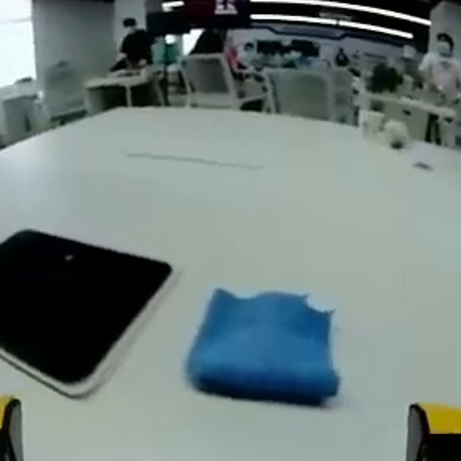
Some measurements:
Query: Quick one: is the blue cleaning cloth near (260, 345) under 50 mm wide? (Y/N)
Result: N
